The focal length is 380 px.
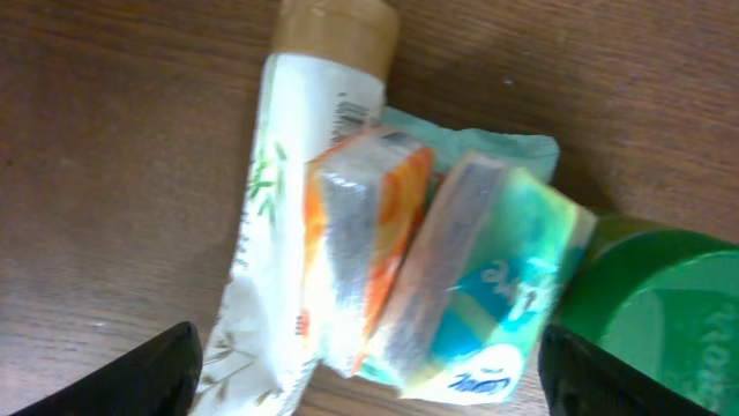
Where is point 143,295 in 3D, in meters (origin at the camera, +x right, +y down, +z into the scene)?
(-0.119, 0.048, 0.200)

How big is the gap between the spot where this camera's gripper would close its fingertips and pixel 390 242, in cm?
3.0

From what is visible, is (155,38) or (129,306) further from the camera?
(129,306)

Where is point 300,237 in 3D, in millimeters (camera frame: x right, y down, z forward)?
(-22, 10, 127)

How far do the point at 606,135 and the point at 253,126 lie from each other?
169 mm

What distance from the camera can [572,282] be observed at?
120mm

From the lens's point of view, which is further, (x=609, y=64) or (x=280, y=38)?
(x=609, y=64)

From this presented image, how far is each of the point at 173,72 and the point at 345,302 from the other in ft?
0.481

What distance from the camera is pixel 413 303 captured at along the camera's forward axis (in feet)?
0.374

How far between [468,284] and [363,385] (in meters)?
0.120

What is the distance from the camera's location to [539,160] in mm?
169

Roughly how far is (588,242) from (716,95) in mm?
117

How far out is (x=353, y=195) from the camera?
0.102m

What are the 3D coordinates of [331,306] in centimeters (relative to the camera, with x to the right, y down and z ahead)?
(-1.1, 3.1, 11.7)

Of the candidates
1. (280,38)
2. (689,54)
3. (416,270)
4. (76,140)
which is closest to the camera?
(416,270)

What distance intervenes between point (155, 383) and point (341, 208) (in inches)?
2.30

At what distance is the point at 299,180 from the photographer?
133mm

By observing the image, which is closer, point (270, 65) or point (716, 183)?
point (270, 65)

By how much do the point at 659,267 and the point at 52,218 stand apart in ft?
0.868

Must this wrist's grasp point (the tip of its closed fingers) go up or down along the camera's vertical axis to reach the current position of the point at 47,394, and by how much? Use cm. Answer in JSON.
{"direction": "down", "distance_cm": 7.2}

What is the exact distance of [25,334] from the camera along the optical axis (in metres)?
0.207

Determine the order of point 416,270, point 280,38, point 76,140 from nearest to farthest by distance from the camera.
point 416,270 < point 280,38 < point 76,140

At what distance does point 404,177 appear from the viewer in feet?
0.350

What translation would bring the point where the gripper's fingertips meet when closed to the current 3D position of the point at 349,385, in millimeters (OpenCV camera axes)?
(-9, 61, 105)

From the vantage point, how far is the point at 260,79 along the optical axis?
0.592 feet

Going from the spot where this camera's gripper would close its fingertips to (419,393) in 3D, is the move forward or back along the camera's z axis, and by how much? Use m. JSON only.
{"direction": "forward", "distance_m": 0.020}

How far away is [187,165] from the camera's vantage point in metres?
0.189
